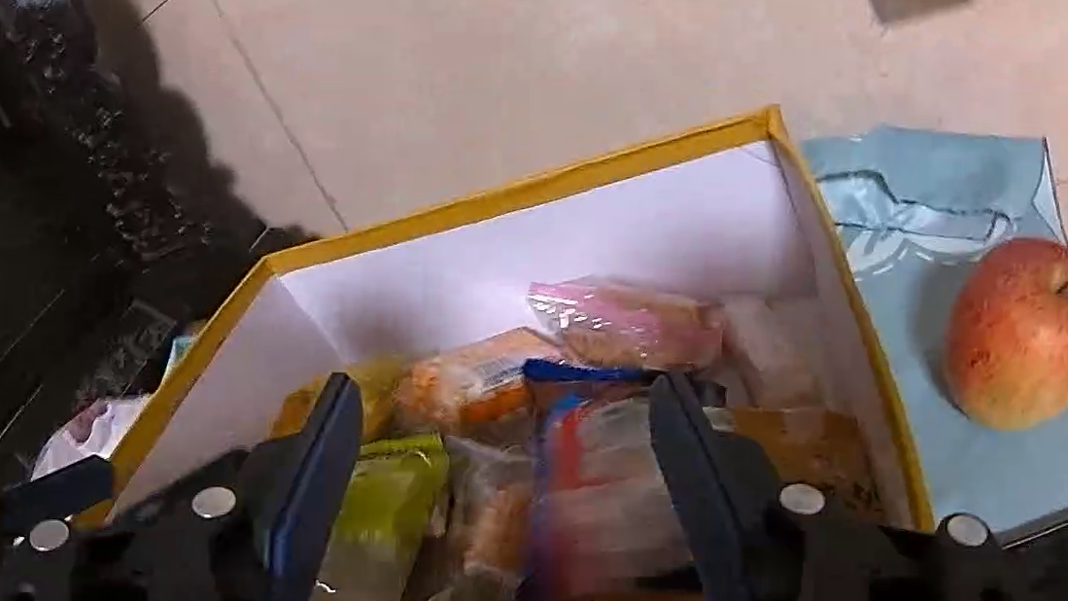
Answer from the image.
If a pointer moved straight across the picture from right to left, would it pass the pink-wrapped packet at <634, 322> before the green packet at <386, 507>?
yes
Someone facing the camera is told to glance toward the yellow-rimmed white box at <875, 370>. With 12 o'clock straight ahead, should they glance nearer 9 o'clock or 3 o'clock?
9 o'clock
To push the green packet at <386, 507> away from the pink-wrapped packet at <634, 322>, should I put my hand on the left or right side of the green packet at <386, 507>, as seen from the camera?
right
